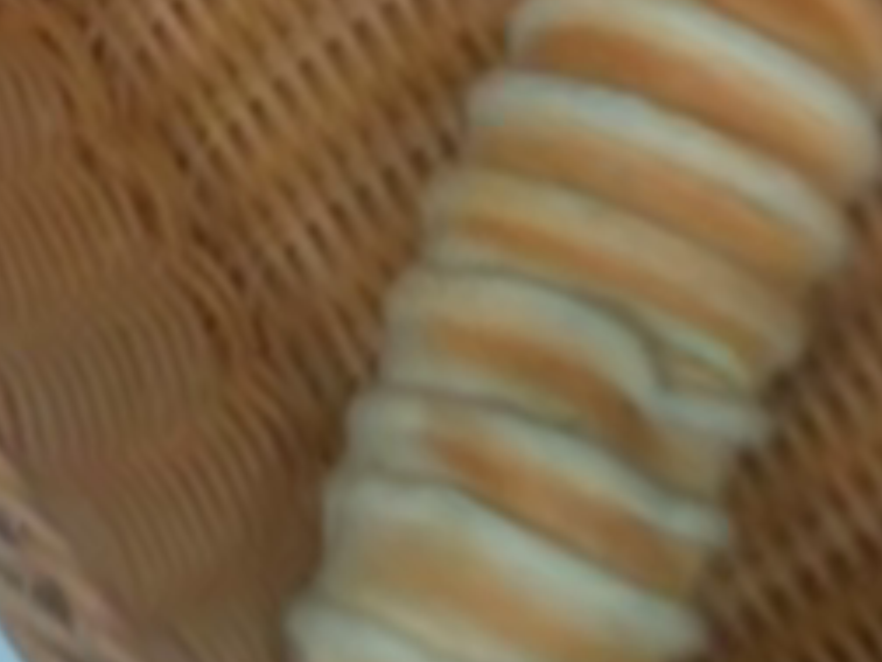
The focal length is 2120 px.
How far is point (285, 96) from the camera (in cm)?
36.1
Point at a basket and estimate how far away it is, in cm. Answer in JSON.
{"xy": [64, 12], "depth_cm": 36.1}
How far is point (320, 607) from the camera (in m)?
0.32
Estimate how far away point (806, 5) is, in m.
0.31
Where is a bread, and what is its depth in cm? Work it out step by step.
Position in the image: (635, 229)
Endpoints: (393, 289), (764, 427)
Size in pixels = √((764 − 393)² + (427 − 289)²) = 396 px
Real size ≈ 5.9 cm
Distance from the camera = focal length × real size / size in pixels = 2120 × 5.9 / 396 = 31.6 cm
